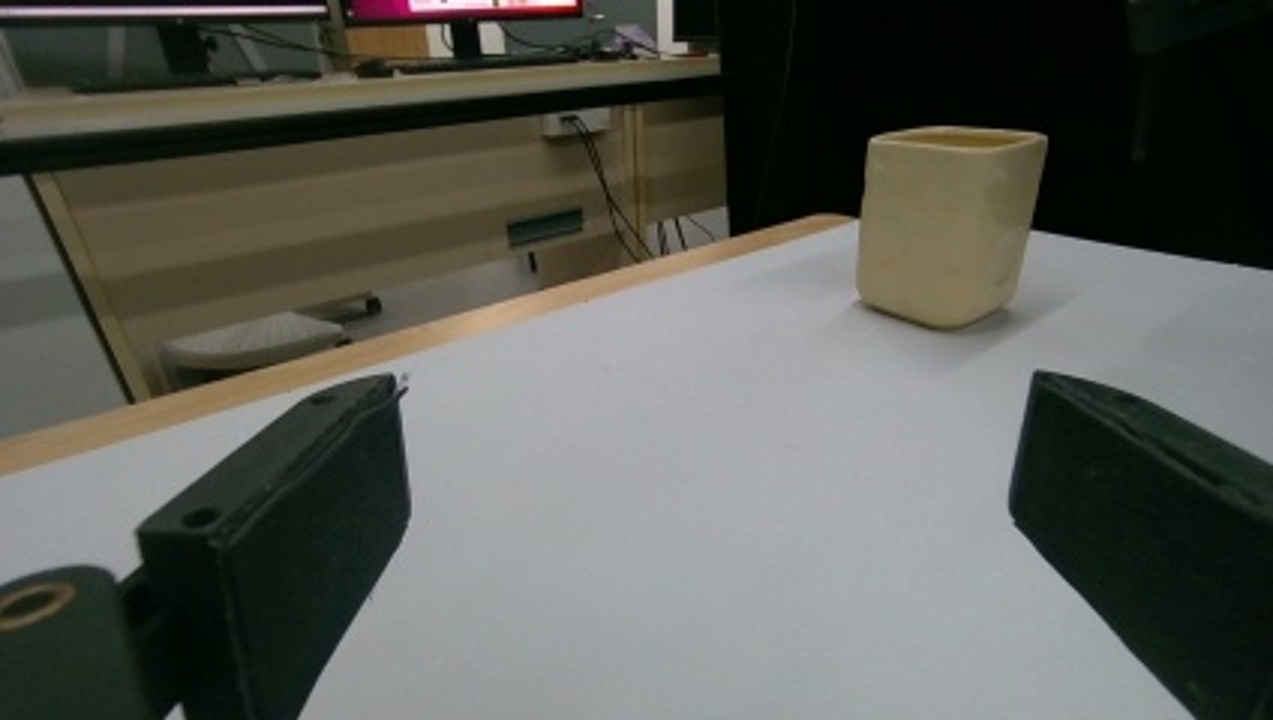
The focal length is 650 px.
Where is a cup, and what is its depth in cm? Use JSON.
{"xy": [947, 226], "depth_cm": 37.0}
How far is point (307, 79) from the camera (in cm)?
133.0
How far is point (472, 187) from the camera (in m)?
1.449
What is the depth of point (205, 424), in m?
0.338
